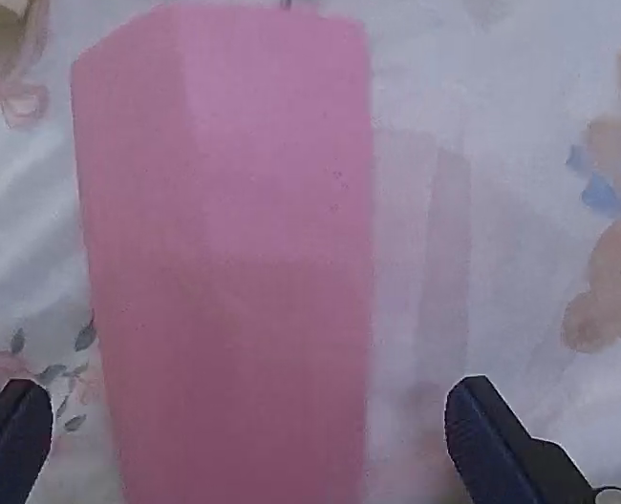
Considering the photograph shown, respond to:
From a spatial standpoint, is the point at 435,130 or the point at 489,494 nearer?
the point at 489,494

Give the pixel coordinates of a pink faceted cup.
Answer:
(228, 263)

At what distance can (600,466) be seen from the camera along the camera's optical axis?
11.4 centimetres

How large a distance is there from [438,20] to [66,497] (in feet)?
0.547

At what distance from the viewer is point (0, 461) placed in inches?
3.39

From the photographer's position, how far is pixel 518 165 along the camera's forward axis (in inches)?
5.29

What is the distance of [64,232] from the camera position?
0.533ft

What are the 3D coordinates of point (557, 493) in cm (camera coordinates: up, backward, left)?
(-3.7, -7.9, -3.9)

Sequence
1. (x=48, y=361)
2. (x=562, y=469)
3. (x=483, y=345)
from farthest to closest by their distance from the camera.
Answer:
(x=48, y=361)
(x=483, y=345)
(x=562, y=469)

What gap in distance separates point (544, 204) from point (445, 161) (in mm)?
26

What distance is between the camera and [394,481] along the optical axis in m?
0.128

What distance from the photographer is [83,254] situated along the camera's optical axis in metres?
0.161

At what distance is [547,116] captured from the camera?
13.4 cm

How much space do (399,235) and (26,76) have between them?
134 millimetres

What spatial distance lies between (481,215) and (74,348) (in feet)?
0.382

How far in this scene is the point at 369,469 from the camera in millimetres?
132

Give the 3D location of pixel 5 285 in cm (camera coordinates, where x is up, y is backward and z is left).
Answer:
(-1.1, -16.4, 9.3)

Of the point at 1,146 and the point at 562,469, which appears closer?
the point at 562,469
